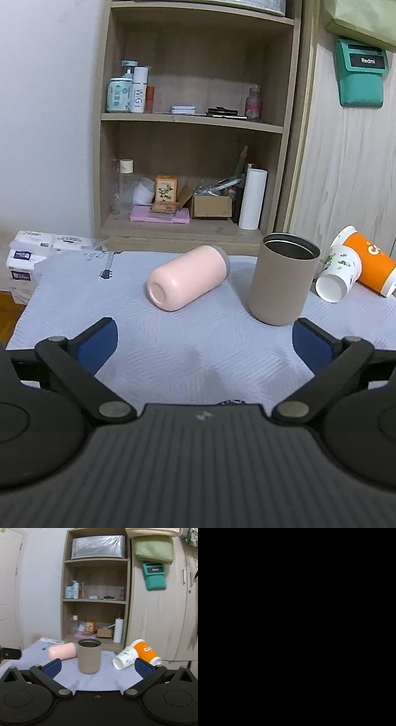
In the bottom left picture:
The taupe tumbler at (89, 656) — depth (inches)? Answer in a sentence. The depth of the taupe tumbler at (89, 656) is 13.1 inches.
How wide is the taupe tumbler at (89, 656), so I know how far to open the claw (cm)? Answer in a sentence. The width of the taupe tumbler at (89, 656) is 7.5 centimetres.
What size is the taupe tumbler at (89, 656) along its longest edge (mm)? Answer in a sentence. The longest side of the taupe tumbler at (89, 656) is approximately 121 millimetres.
